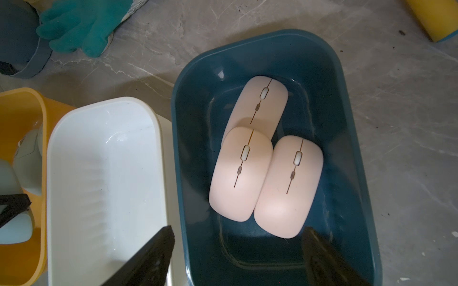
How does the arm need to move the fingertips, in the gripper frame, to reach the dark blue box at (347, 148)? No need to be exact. 98 mm right, 22 mm up, 61 mm forward
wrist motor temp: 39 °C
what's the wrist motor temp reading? The wrist motor is at 39 °C.
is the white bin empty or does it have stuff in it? looks empty
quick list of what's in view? Three pale pink computer mice, a dark blue bin, a white bin, a yellow bin with pale items in it, a teal glove, part of another yellow object, a dark blue-grey container and the dark gripper fingers on a grey surface.
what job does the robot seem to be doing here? Looks like it's sorting or moving computer mice between bins.
